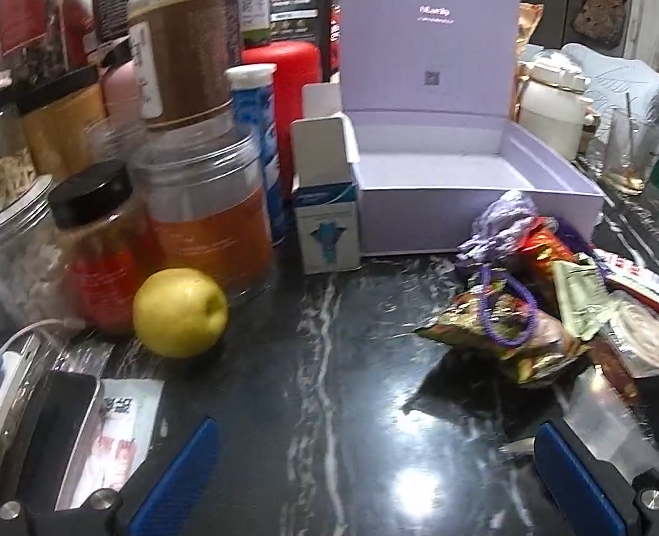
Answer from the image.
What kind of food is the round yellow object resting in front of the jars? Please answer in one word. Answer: Fruit
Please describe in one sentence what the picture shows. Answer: A gripper reaches over a cluttered dark marble surface holding jars, a yellow fruit, boxes and a heap of wrapped items.
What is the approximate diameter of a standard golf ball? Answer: About 43 millimetres
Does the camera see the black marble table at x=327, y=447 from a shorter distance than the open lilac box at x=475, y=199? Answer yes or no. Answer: Yes.
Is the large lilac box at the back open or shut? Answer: It is open.
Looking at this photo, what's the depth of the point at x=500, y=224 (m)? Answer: About 0.252 m.
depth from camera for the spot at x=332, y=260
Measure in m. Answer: About 0.276 m.
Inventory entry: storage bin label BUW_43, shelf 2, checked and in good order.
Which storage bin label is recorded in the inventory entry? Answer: BUW_43
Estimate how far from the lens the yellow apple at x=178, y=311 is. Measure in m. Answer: About 0.199 m.
